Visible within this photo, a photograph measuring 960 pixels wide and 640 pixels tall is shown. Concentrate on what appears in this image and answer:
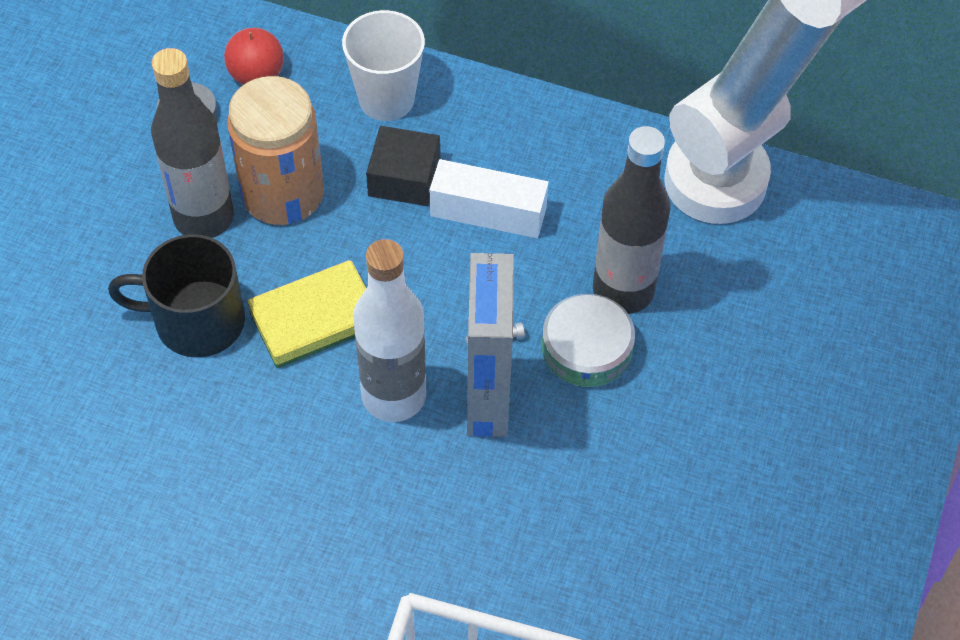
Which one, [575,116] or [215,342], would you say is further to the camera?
[575,116]

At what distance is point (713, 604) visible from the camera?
145.8 centimetres

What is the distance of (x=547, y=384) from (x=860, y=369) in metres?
0.293

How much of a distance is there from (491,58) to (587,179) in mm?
634

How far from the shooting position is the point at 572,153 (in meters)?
1.707

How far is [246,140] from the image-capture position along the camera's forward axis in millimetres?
1551

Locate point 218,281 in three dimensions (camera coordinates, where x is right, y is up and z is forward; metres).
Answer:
(-0.249, 0.037, 1.612)

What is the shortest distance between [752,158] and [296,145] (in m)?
0.448

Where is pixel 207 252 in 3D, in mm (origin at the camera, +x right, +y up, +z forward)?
(-253, 63, 1572)

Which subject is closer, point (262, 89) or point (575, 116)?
point (262, 89)

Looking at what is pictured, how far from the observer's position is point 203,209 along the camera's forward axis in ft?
5.270

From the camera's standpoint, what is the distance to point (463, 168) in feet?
5.386

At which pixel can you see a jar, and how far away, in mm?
(276, 150), 1555 mm

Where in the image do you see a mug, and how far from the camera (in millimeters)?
(189, 286), 1615 millimeters

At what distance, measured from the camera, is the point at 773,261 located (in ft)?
5.389

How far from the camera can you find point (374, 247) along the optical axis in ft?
4.489

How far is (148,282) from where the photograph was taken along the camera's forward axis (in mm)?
1547

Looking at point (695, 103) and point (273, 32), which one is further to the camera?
point (273, 32)

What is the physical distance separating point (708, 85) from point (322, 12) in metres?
0.884
